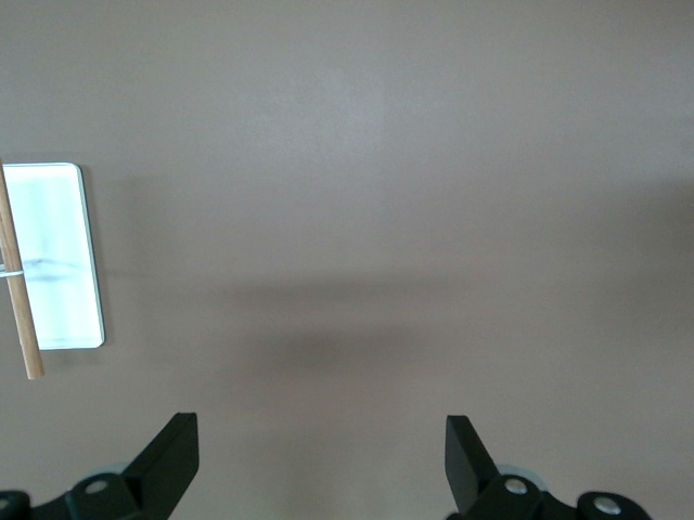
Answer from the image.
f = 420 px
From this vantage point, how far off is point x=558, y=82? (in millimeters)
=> 510 millimeters
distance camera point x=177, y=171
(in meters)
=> 0.521 meters
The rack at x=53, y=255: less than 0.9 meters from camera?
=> Yes
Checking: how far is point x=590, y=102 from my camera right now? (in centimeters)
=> 51.5 centimeters
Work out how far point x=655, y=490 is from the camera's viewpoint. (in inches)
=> 24.4 inches
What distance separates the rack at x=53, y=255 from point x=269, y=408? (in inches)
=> 13.6 inches
